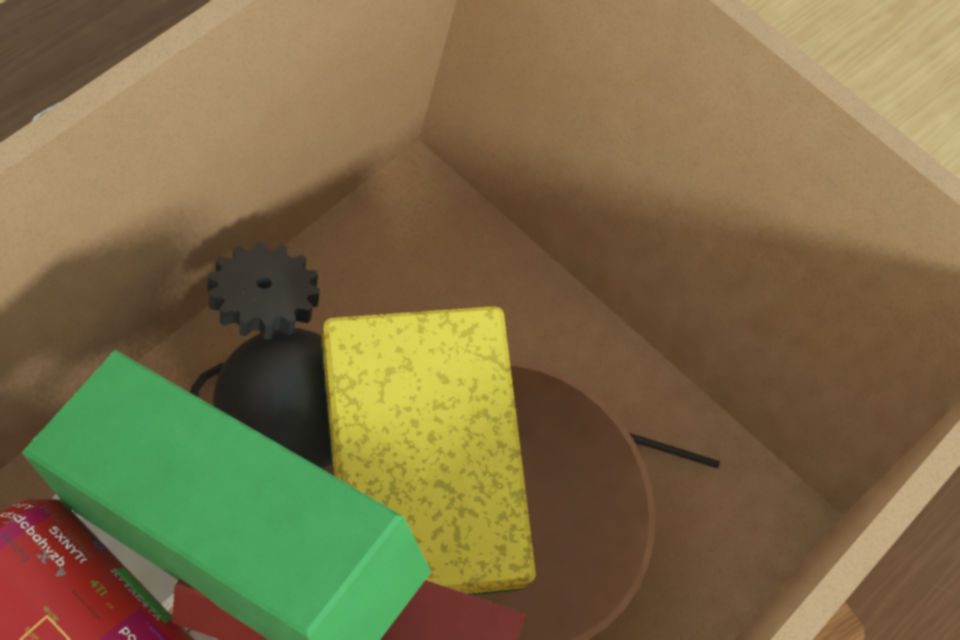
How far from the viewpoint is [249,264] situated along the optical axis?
70.0 centimetres

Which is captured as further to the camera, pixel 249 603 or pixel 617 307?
pixel 617 307

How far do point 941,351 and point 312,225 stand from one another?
1.011ft

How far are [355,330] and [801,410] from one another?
22.3 centimetres

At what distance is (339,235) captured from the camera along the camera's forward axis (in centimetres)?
80.9

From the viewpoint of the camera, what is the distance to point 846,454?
0.755 meters

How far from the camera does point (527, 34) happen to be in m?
0.728

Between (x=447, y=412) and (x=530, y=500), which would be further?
(x=530, y=500)

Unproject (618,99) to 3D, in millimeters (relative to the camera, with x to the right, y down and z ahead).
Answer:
(59, -95, 712)

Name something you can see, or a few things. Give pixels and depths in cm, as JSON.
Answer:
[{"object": "sponge", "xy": [434, 437], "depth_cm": 65.1}, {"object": "block", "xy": [228, 509], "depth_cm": 51.3}]

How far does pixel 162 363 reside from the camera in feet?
2.488

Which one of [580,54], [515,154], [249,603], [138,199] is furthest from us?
[515,154]

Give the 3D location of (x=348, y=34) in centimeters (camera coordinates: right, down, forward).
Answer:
(-5.4, -11.7, 68.1)

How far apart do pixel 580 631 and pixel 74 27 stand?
0.400 m

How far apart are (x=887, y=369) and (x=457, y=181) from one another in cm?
24.7

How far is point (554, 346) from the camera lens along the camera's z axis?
802 millimetres

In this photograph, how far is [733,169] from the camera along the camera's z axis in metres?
0.687

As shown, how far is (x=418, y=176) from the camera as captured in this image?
32.82 inches
